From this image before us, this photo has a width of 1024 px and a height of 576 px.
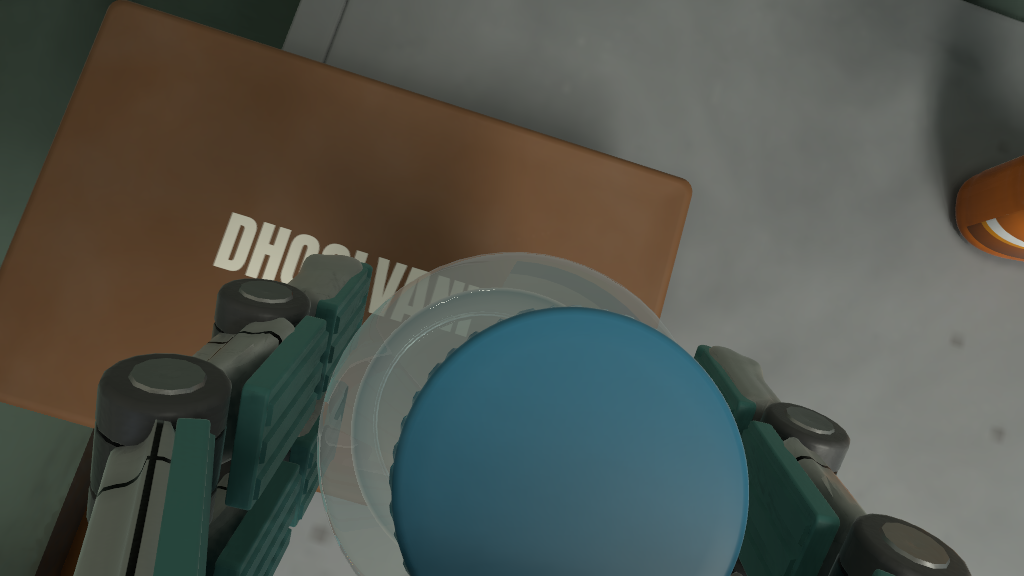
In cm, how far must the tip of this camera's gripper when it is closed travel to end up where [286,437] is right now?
5.0

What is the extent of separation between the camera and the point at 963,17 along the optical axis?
1.443 ft

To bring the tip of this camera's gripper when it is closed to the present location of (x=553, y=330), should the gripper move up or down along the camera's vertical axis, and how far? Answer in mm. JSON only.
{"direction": "up", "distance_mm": 26}

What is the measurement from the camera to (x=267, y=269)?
294 mm

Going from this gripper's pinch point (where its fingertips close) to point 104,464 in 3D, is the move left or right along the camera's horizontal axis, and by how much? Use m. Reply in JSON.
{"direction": "left", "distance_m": 0.048}

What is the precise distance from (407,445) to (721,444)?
0.108 feet

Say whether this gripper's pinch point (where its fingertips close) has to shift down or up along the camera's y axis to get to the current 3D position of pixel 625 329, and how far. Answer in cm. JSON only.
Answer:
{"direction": "up", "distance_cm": 2.6}

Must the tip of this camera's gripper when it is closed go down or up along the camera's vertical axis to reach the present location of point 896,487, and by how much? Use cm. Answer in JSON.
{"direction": "down", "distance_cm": 7.8}

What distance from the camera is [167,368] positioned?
0.09 meters

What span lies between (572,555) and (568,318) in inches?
0.95

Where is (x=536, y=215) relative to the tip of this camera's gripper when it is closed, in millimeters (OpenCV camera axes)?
(11, -61, 164)

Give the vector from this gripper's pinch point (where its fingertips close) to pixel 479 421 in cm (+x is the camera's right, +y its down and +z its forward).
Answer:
(-0.3, -1.7, -7.1)

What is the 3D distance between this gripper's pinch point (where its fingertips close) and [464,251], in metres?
0.17

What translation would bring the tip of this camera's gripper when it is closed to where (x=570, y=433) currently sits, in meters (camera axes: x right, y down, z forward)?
(0.006, -0.015, -0.070)

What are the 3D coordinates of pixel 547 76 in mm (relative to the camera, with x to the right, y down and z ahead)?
(20, -118, 408)

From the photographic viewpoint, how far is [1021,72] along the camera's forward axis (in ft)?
1.44

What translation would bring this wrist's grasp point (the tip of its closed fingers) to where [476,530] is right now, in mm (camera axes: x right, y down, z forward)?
(-3, -6, -72)

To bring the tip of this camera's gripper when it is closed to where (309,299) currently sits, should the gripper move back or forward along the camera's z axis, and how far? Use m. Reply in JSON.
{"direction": "back", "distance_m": 0.021}

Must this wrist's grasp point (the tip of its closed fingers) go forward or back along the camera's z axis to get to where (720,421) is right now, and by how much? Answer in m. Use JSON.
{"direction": "back", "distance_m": 0.069}

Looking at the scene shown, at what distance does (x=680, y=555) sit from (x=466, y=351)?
0.03 metres
